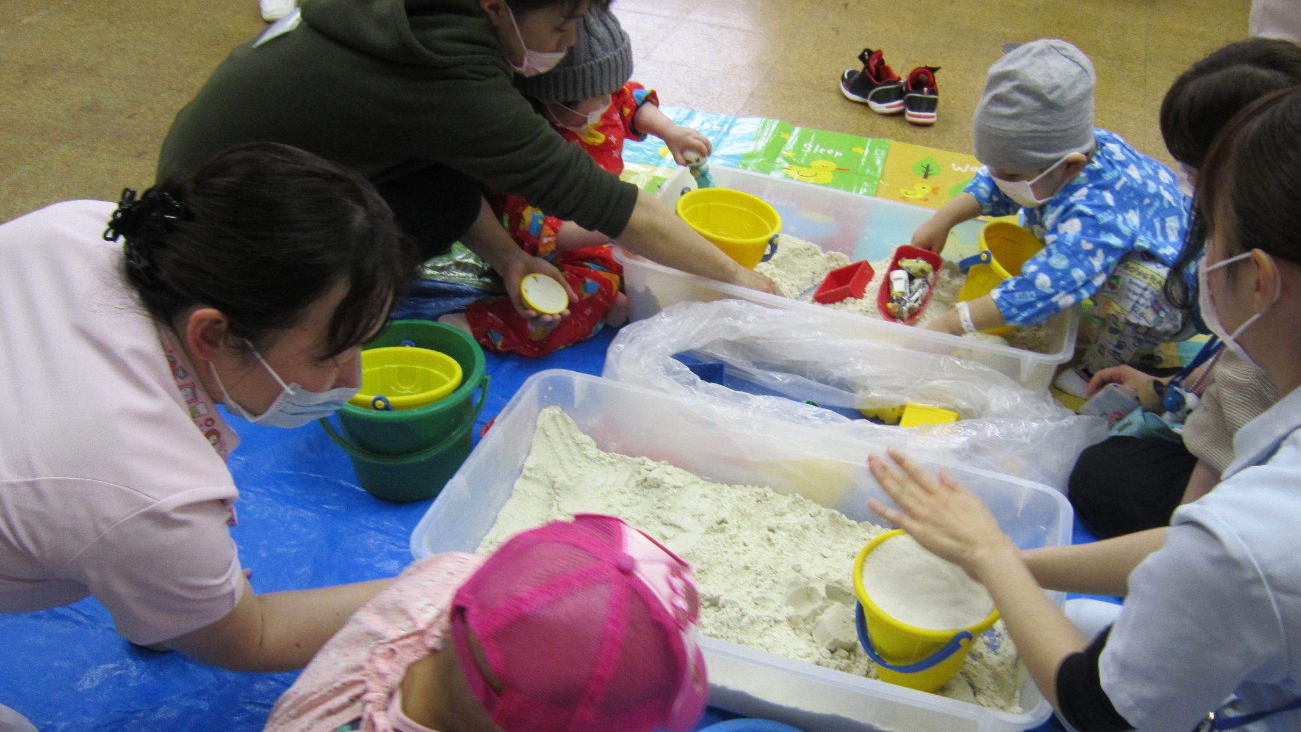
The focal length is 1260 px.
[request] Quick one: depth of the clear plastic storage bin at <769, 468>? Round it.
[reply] The camera is 171 cm from the clear plastic storage bin at <769, 468>.
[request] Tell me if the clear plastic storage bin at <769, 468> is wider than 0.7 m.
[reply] no
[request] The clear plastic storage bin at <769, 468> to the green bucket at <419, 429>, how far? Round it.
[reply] The distance is about 46 cm.
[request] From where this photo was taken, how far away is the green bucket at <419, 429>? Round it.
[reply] Maybe 160 cm.
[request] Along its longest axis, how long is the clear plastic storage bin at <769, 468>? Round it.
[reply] Best guess, 80 cm.
